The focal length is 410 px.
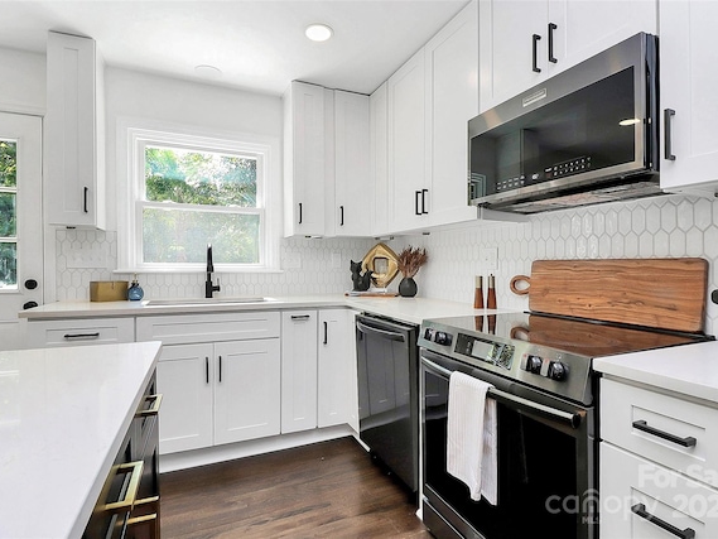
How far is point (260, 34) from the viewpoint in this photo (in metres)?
2.36

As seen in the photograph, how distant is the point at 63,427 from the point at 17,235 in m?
2.58

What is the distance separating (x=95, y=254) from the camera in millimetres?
2742

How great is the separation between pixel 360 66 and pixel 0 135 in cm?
230

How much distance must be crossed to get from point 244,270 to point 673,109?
2.68 meters

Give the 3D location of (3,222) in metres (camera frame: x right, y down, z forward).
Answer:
(-2.21, -0.29, 2.57)

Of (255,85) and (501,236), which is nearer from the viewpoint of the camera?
(501,236)

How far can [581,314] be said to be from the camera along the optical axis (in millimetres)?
1776

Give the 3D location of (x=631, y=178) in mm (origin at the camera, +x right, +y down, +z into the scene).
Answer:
(894, -298, 1325)

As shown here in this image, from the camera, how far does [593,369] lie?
3.45 ft

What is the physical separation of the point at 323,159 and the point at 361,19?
103cm

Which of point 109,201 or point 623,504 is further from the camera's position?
point 109,201

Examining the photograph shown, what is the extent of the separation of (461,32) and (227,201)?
201cm

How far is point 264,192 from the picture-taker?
327 cm

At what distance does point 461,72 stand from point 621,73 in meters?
0.96

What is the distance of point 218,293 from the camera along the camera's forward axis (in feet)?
9.94

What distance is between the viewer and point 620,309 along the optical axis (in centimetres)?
161

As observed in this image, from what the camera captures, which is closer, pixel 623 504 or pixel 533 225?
pixel 623 504

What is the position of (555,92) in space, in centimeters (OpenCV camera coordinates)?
(72, -65, 149)

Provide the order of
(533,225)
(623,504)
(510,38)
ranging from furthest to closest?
(533,225)
(510,38)
(623,504)

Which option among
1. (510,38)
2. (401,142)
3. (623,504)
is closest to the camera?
(623,504)

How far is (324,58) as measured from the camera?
265 centimetres

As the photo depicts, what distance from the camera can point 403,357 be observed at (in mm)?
1973
